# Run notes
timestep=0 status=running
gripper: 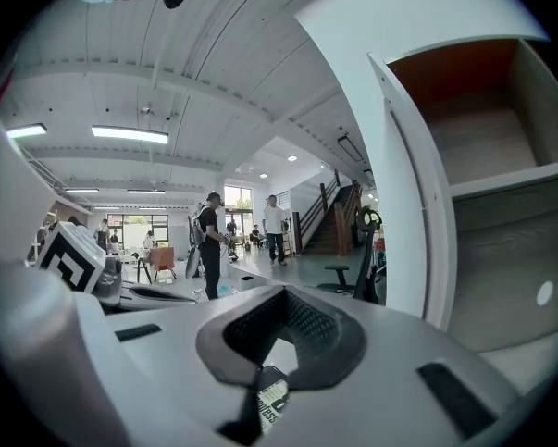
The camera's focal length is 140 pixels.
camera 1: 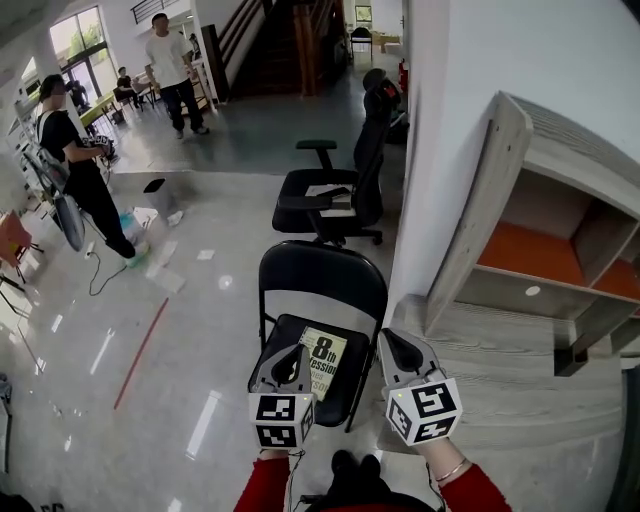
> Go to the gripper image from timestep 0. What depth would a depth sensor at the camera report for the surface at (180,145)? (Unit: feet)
approximately 7.2 ft
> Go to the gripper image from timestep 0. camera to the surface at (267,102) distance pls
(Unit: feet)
approximately 5.1 ft
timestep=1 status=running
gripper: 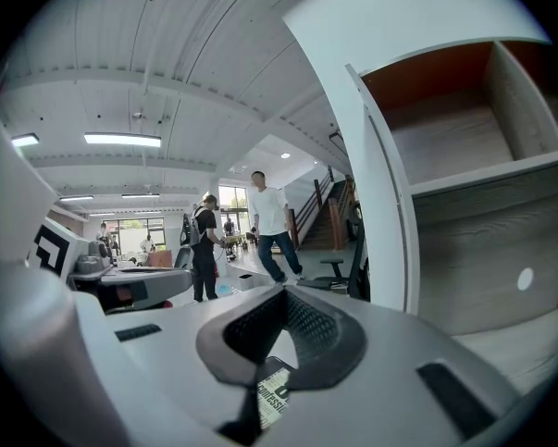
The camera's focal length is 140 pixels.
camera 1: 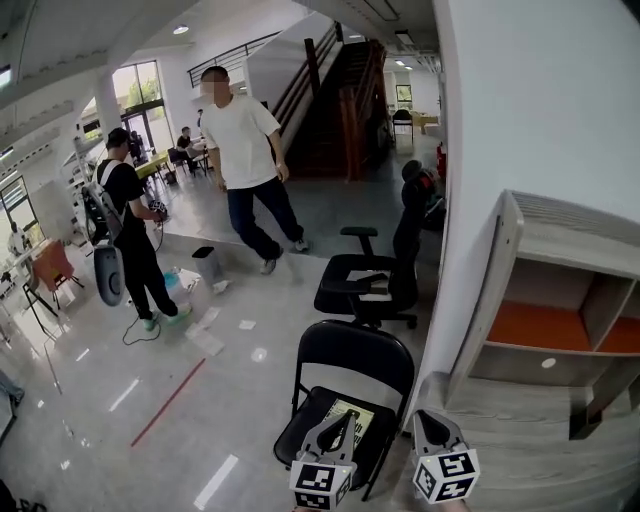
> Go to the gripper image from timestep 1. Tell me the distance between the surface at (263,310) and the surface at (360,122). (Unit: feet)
approximately 1.3 ft
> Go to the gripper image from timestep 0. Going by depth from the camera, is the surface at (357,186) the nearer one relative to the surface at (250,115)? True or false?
false
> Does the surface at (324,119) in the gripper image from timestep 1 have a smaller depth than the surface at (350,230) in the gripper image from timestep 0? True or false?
true
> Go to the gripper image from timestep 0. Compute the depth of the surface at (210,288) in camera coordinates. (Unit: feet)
approximately 5.8 ft
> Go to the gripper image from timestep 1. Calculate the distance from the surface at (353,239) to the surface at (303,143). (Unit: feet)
approximately 9.8 ft
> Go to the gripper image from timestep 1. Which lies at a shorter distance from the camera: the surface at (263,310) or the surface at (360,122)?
the surface at (263,310)
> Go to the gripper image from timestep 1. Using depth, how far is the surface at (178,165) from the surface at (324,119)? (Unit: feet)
approximately 10.3 ft
